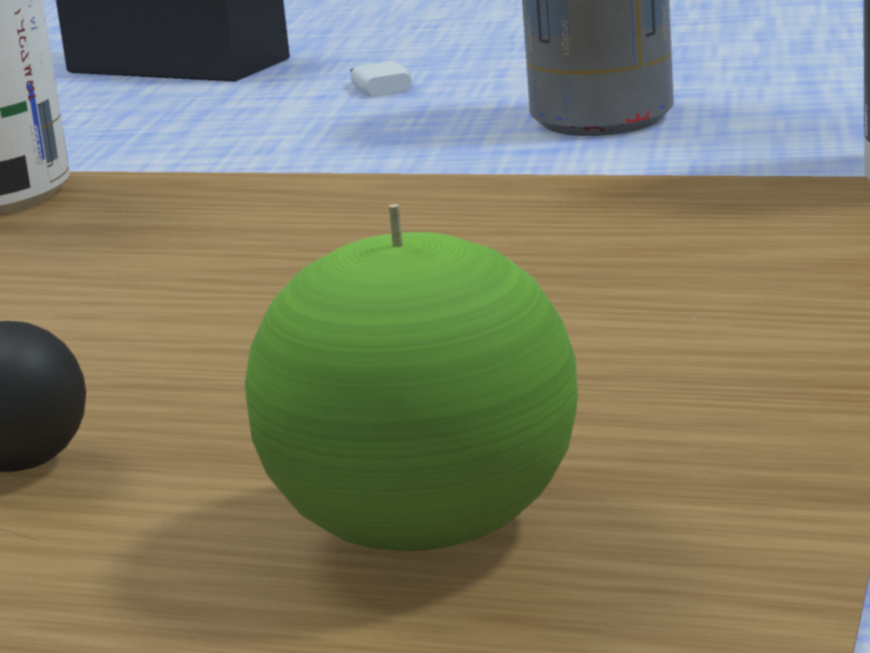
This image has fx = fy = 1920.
Query: which is deeper pixel (798, 166) or the plug near (381, 78)
Result: The plug near (381, 78)
Query: From where this photo was taken, how far away is pixel (252, 24)?
Result: About 999 millimetres
Query: Tell me the distance from the camera to pixel (57, 361).
Result: About 534 millimetres
Query: Not the pixel distance, the real one: how far is the plug near (381, 78) from pixel (57, 361)?
Result: About 429 millimetres
